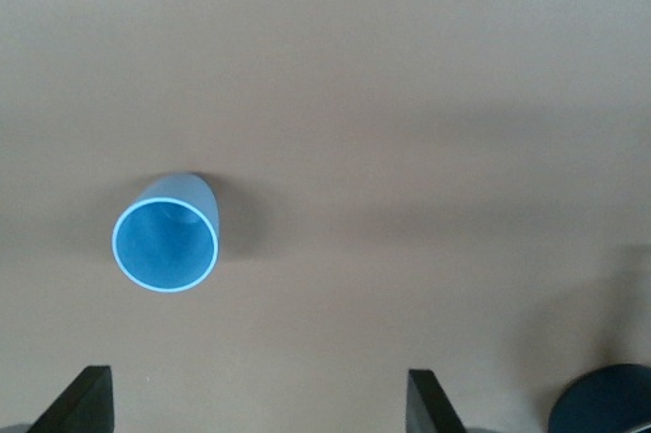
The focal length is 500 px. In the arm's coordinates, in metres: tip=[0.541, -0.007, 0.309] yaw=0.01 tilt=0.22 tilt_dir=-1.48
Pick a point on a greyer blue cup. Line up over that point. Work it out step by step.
Greyer blue cup: pixel (166, 236)
Going straight down, the gripper lands at: (275, 152)
Gap right in the picture ≈ -0.100 m
Gap up in the picture ≈ -0.069 m
Picture right, in the arm's axes = (cos(yaw), sin(yaw)) = (cos(0.01), sin(0.01)) = (1.000, 0.010)
Picture up, in the arm's axes = (-sin(yaw), cos(yaw)) = (-0.010, 1.000)
Move = gap right * picture right + gap up * picture up = -0.100 * (1.000, 0.010) + (-0.069) * (-0.010, 1.000) = (-0.099, -0.070) m
New position = tip + move = (0.541, -0.007) + (-0.099, -0.070) = (0.442, -0.077) m
Distance to move = sqrt((-0.099)^2 + (-0.070)^2) = 0.121 m
Lined up to begin with (within 0.02 m)? 0.121 >= 0.02, so no
